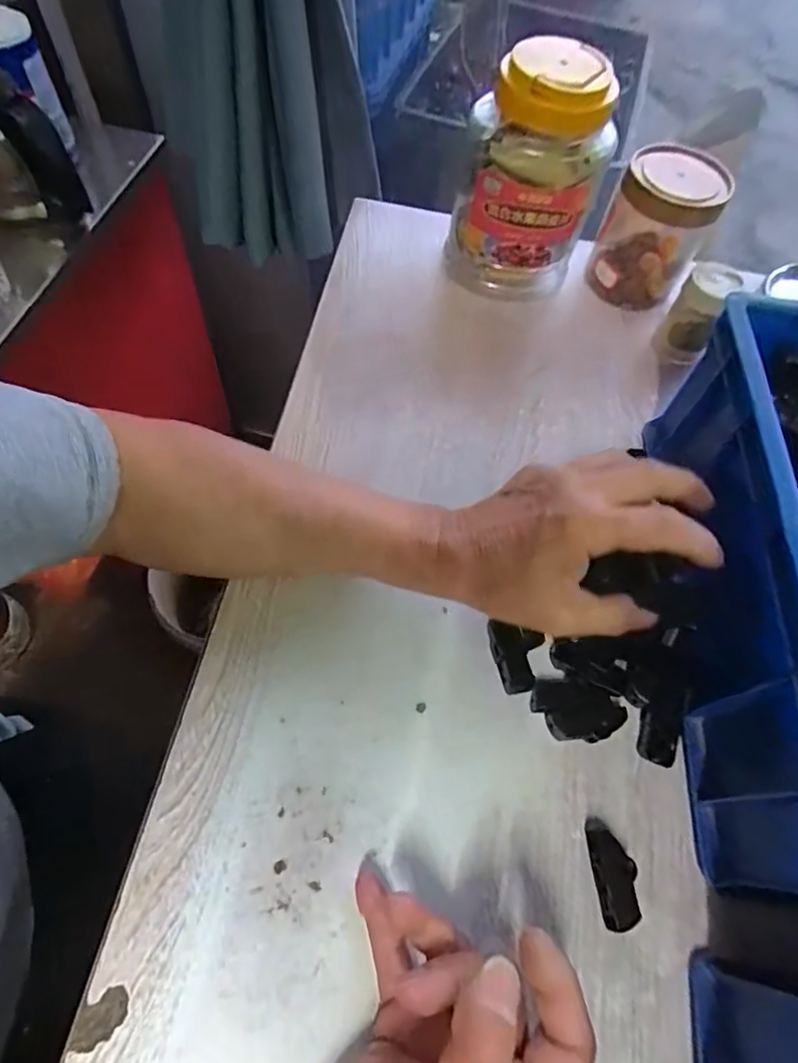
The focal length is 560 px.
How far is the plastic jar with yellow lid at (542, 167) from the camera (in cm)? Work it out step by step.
Edges: (562, 36), (510, 300)
Real size: about 22.2 cm
Apparent size = sqrt((562 - 510)^2 + (300 - 36)^2) = 269 px
Depth = focal length * real size / apparent size = 560 * 22.2 / 269 = 46.2 cm
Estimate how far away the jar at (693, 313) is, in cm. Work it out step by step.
Edges: (726, 265), (667, 363)
Real size: about 9.9 cm
Apparent size = sqrt((726 - 667)^2 + (363 - 265)^2) = 114 px
Depth = focal length * real size / apparent size = 560 * 9.9 / 114 = 48.6 cm
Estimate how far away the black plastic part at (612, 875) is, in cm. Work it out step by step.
Edges: (597, 816), (622, 933)
Real size: about 6.4 cm
Apparent size = sqrt((622 - 597)^2 + (933 - 816)^2) = 120 px
Depth = focal length * real size / apparent size = 560 * 6.4 / 120 = 29.9 cm
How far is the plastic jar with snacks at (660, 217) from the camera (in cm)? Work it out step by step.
Edges: (695, 149), (617, 306)
Real size: about 15.8 cm
Apparent size = sqrt((695 - 617)^2 + (306 - 149)^2) = 175 px
Depth = focal length * real size / apparent size = 560 * 15.8 / 175 = 50.6 cm
